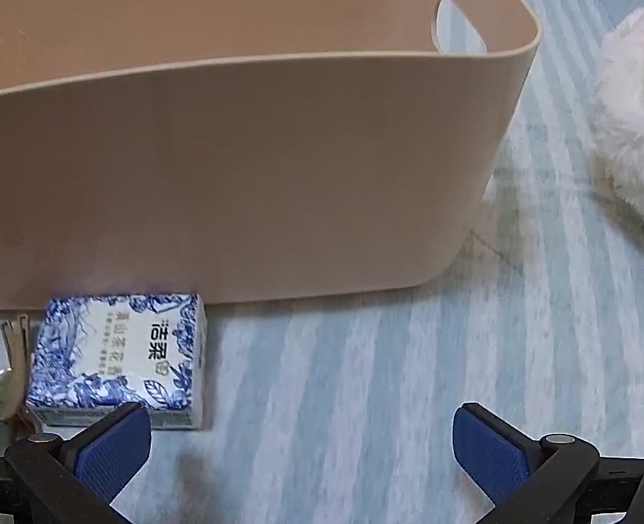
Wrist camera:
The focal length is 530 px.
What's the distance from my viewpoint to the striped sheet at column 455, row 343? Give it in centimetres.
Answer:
The striped sheet at column 455, row 343 sits about 21.1 cm away.
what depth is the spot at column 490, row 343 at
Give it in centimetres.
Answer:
Roughly 21.1 cm from the viewpoint.
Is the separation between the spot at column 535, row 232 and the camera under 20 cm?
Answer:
No
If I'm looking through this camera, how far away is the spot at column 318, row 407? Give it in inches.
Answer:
About 7.6 in.
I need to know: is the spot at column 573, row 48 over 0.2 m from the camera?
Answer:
Yes
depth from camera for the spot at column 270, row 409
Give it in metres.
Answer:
Depth: 0.191 m.
